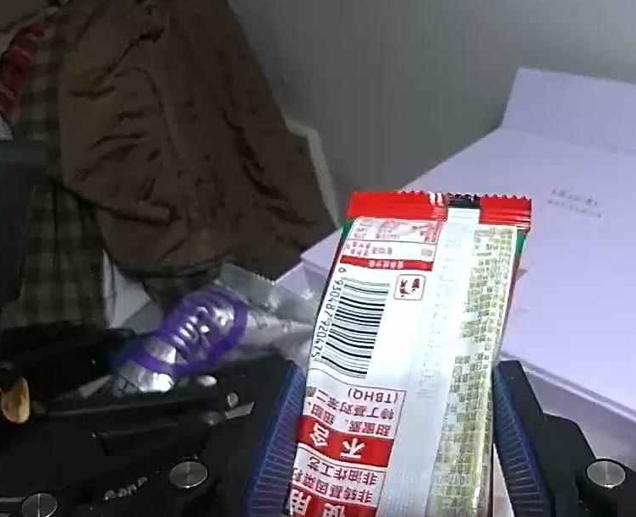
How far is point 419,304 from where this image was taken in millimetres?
130

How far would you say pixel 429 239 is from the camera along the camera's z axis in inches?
5.55

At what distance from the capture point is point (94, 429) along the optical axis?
13.7 centimetres

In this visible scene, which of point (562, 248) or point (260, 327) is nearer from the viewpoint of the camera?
point (260, 327)

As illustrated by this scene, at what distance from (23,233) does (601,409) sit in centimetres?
20.6

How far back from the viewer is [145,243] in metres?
0.718

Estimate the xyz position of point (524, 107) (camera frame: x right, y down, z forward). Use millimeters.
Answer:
(169, -125, 394)

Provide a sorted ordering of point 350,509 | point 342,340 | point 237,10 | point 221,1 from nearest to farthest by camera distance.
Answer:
1. point 350,509
2. point 342,340
3. point 221,1
4. point 237,10

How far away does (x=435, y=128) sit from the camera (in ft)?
1.932

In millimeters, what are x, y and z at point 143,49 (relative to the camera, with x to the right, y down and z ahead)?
(-259, -292, 678)

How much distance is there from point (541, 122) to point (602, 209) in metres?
0.134

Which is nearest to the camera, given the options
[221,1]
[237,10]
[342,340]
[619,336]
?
[342,340]

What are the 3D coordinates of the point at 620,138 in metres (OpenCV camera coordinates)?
(0.224, -0.090, 0.335)

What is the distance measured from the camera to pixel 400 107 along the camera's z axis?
62.5cm

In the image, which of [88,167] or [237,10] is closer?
[88,167]

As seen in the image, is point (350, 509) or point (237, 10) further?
point (237, 10)

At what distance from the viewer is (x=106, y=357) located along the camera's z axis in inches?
8.02

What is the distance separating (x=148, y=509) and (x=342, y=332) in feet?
0.235

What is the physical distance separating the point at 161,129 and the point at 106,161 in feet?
0.312

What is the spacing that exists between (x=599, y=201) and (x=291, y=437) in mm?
259

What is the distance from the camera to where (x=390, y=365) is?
123 millimetres

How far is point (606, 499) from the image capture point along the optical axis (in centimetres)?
6.4

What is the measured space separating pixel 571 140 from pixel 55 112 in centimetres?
62.4
